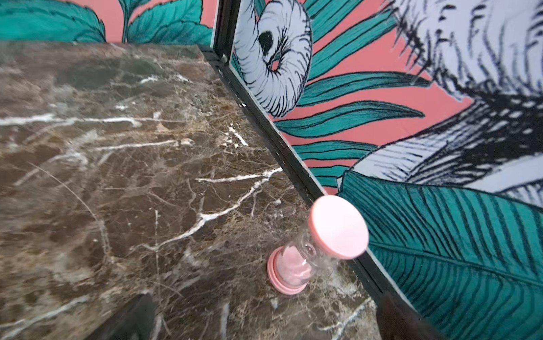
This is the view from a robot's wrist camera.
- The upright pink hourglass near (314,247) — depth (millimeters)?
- 161 mm
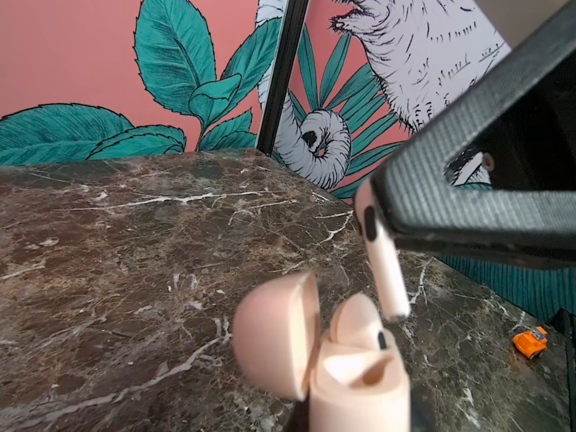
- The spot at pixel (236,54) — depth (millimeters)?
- 734 mm
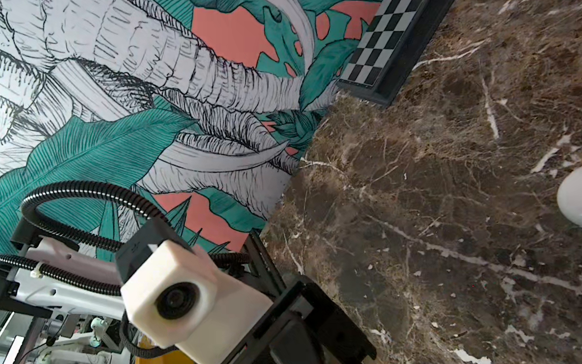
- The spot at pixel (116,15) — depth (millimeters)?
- 554 mm
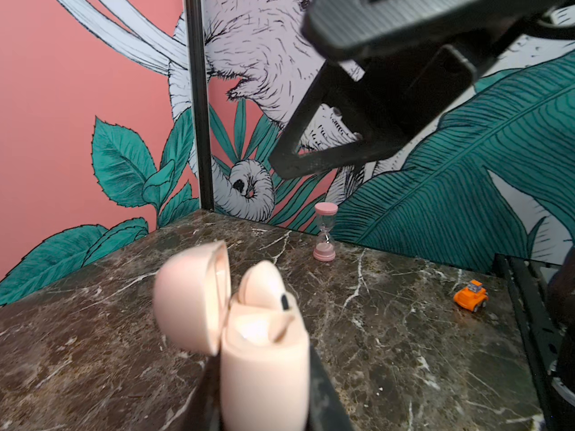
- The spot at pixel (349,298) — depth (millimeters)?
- 515 mm
